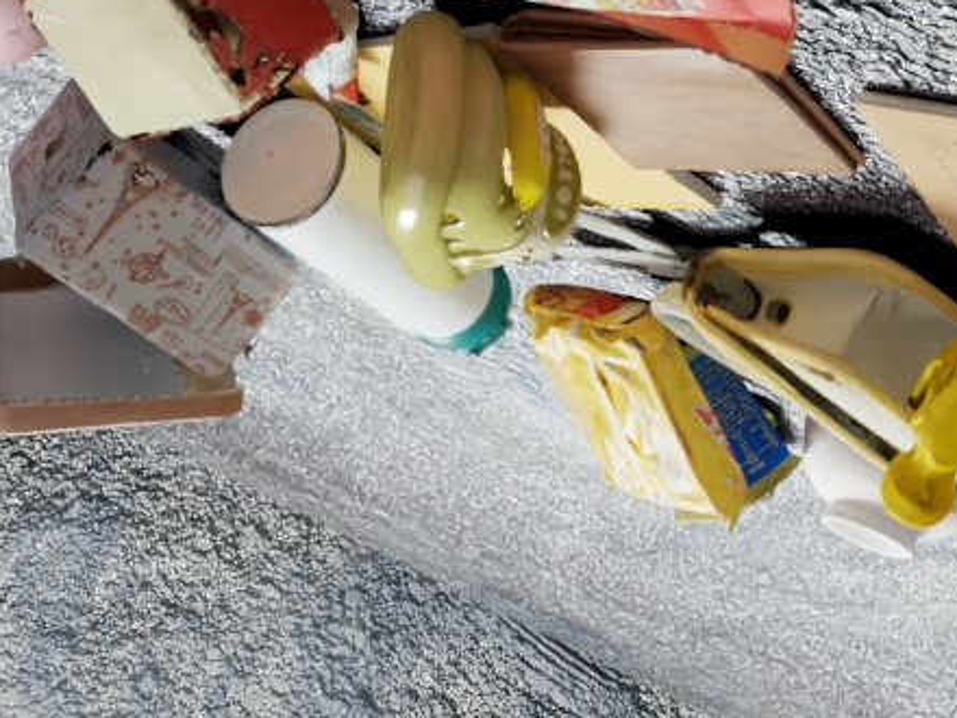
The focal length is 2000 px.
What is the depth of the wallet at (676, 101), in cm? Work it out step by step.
Edge pixels: (500, 48), (862, 159)
Physical size parallel to the image plane ≈ 14.6 cm
Size in the image = sqrt((862 - 500)^2 + (159 - 48)^2) = 379 px
Distance from the camera = focal length * physical size / size in the image = 2000 * 14.6 / 379 = 77.0 cm
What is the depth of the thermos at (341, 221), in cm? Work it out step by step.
Edge pixels: (241, 125), (490, 346)
Physical size parallel to the image plane ≈ 17.4 cm
Size in the image = sqrt((490 - 241)^2 + (346 - 125)^2) = 333 px
Distance from the camera = focal length * physical size / size in the image = 2000 * 17.4 / 333 = 104.5 cm
